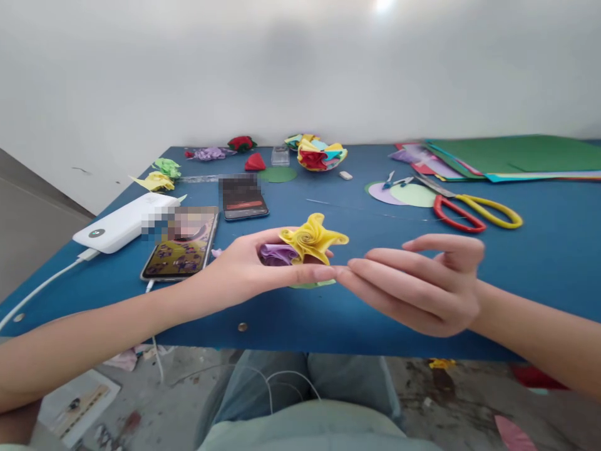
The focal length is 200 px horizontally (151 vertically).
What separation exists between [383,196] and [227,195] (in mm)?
293

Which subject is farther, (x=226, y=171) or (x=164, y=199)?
(x=226, y=171)

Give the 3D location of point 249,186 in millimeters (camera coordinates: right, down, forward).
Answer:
(-103, -105, 390)

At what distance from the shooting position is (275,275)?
0.14 meters

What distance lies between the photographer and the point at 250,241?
0.16 meters

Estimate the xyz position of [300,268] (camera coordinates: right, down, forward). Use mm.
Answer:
(-1, 41, 143)

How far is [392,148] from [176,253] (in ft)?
2.04

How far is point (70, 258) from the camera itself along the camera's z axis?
234 mm

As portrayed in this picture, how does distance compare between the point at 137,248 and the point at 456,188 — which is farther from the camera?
the point at 456,188

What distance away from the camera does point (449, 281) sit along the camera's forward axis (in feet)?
0.42

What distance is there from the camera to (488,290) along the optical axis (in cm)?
18.0

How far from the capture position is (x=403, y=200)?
390mm

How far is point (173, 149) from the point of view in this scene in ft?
1.74

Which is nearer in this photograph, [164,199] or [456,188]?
[164,199]

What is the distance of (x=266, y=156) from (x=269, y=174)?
115mm

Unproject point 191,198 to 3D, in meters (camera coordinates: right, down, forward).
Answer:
(-0.212, -0.070, 0.357)

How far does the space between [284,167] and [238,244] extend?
0.36m

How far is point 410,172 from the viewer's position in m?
0.47

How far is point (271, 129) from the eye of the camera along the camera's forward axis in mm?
551

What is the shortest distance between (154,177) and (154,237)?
18.1 centimetres

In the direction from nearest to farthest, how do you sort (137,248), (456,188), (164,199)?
(137,248) < (164,199) < (456,188)

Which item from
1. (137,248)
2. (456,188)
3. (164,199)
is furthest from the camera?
(456,188)

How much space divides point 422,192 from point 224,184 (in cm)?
38.1
